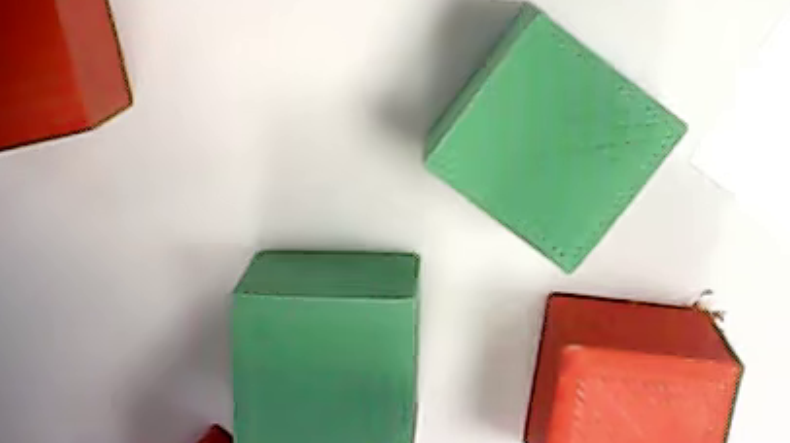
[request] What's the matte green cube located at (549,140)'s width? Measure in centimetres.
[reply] about 2.3cm
